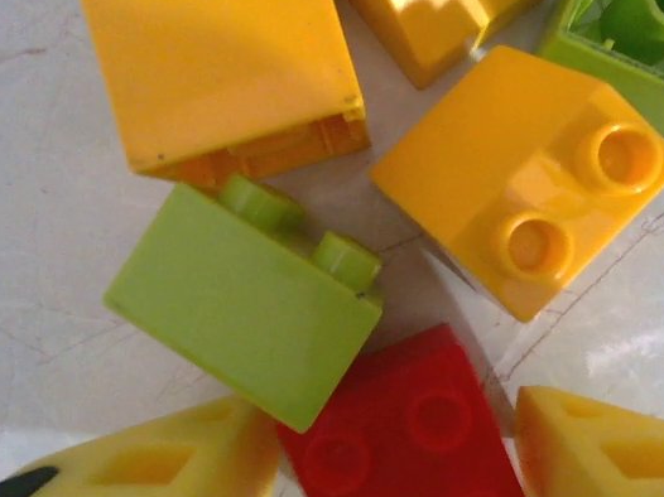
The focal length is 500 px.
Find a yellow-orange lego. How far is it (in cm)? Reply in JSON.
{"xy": [532, 164], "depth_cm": 6.5}
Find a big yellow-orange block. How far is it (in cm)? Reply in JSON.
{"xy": [215, 23], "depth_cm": 6.3}
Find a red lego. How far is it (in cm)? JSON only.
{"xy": [403, 450], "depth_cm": 7.1}
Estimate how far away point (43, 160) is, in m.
0.09
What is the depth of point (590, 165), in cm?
6.2
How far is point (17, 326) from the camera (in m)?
0.09
